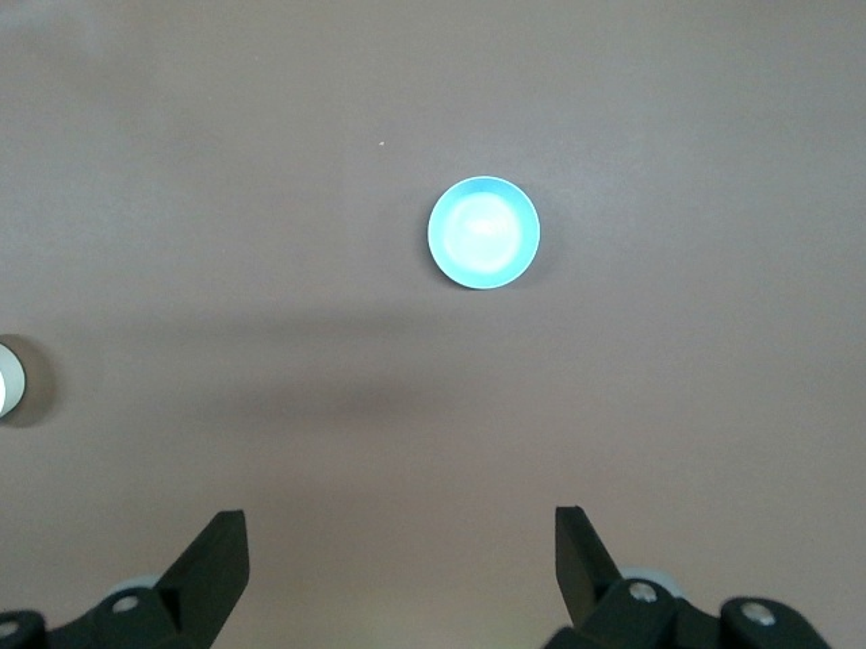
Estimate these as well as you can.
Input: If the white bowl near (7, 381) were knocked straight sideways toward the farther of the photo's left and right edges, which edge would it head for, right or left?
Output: Right.
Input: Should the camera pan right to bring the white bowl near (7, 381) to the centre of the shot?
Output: No.
